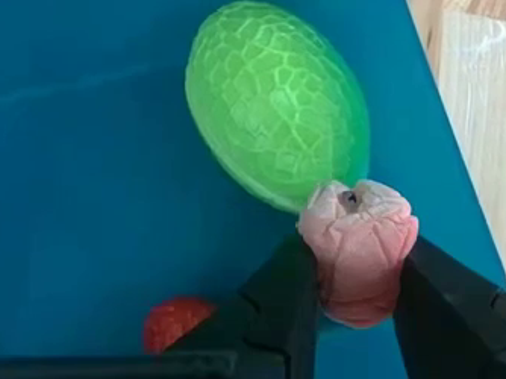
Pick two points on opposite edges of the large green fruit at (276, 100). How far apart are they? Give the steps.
Real size ≈ 4.7 cm
Opposite edges: (203, 139), (346, 64)
Size in the image = √((346 - 203)² + (139 - 64)²) = 161 px
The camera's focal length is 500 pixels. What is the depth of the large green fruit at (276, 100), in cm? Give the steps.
Distance from the camera = focal length · real size / size in the image = 500 · 4.7 / 161 = 14.6 cm
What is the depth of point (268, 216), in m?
0.17
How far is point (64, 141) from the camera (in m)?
0.17
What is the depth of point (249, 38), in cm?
13.8
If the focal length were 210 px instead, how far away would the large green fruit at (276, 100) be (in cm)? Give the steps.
Distance from the camera = focal length · real size / size in the image = 210 · 4.7 / 161 = 6.1 cm
